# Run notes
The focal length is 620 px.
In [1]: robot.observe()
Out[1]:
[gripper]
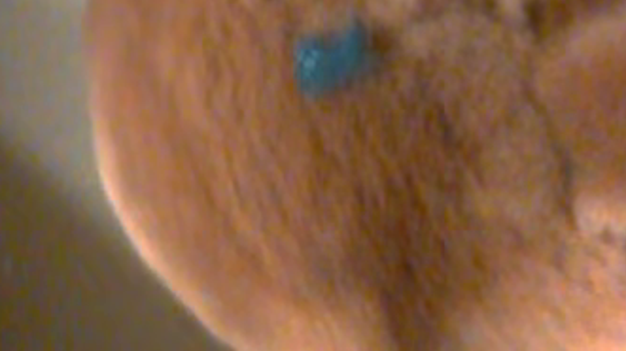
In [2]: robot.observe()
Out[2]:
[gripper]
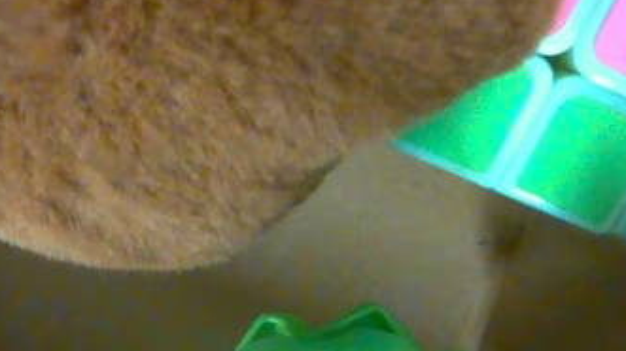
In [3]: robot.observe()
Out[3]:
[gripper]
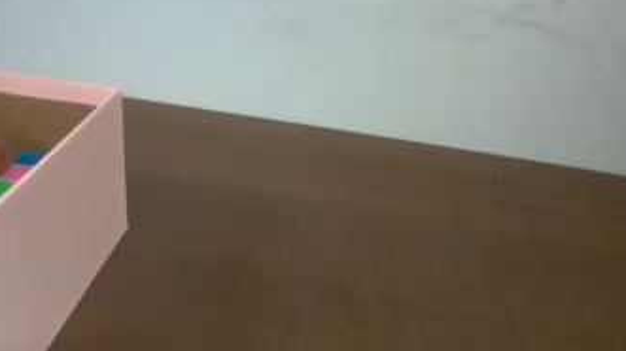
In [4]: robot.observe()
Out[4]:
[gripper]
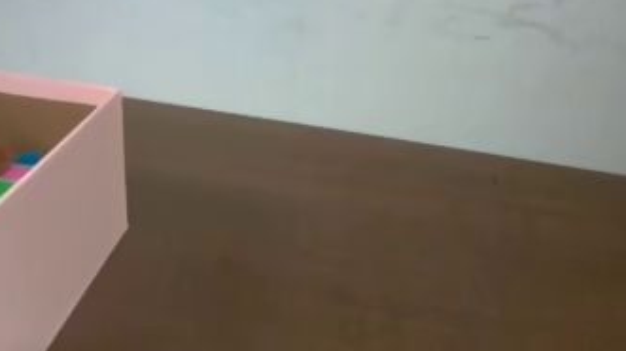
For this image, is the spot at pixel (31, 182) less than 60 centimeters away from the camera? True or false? True
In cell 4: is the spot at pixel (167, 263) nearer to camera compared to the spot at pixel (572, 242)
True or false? True
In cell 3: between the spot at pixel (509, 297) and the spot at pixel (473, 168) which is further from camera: The spot at pixel (473, 168)
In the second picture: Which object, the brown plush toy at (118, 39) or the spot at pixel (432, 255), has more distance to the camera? The spot at pixel (432, 255)
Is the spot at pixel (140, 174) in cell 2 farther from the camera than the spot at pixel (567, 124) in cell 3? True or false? False
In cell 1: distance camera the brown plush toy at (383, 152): 7.6 centimeters
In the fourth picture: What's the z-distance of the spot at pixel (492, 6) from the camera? 55.9 centimeters
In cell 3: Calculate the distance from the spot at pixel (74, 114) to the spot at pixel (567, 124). 45.1 centimeters
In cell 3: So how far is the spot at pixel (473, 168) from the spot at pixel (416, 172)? 6.3 centimeters
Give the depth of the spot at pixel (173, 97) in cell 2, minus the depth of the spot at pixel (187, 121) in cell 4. -54.7 centimeters
